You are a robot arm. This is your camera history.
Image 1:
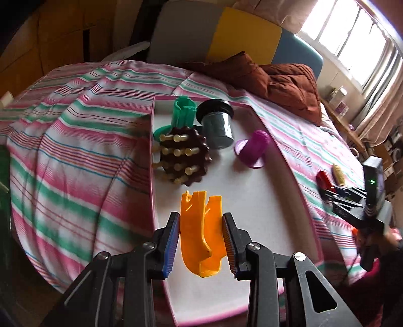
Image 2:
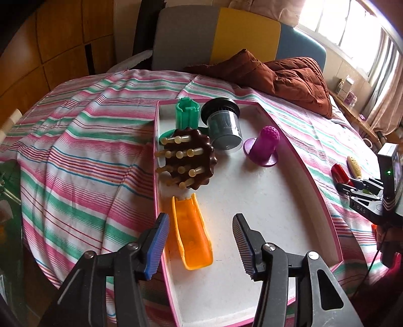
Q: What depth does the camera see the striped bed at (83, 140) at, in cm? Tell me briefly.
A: Close to 21.1 cm.
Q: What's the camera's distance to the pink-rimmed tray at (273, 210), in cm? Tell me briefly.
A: Its depth is about 16.9 cm.
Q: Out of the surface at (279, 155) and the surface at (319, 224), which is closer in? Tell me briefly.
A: The surface at (319, 224) is nearer.
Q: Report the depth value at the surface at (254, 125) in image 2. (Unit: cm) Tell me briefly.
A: 26.2 cm from the camera.
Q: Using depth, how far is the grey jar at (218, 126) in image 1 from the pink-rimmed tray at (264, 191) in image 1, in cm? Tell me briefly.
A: 11.1 cm
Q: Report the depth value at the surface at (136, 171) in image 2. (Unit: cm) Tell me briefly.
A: 17.6 cm, roughly.
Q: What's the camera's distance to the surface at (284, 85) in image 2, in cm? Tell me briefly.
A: Around 34.9 cm.
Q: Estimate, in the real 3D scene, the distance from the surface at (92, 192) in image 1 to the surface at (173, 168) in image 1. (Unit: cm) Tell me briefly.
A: Around 10.4 cm, point to point.
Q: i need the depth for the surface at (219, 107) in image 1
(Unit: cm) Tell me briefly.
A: Roughly 20.4 cm.
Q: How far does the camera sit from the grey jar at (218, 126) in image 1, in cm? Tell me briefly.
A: Maybe 19.3 cm.
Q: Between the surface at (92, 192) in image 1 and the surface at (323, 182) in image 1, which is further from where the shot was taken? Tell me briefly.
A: The surface at (323, 182) in image 1 is deeper.
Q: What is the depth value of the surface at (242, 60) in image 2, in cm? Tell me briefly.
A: It's roughly 31.3 cm from the lens.
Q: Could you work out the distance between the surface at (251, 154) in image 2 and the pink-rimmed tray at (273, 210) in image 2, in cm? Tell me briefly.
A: I get 8.5 cm.
